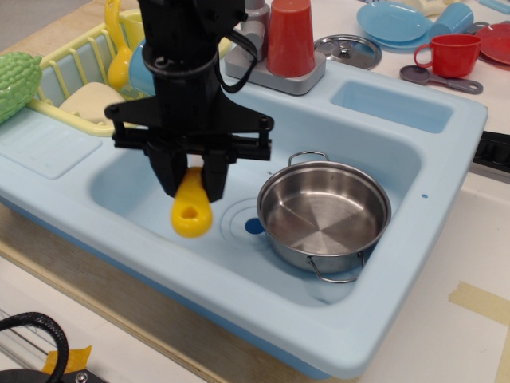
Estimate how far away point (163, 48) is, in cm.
24.7
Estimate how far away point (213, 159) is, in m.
0.297
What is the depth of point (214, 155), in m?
0.294
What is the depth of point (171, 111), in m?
0.276
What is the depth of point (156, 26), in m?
0.239
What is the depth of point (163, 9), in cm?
22.8
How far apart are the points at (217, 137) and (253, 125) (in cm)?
2.5
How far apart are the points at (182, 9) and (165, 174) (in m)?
0.118
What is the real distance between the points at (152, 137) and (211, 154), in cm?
3.9
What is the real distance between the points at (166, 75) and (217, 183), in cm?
8.8
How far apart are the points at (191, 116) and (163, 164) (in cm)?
4.4
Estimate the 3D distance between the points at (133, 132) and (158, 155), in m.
0.024
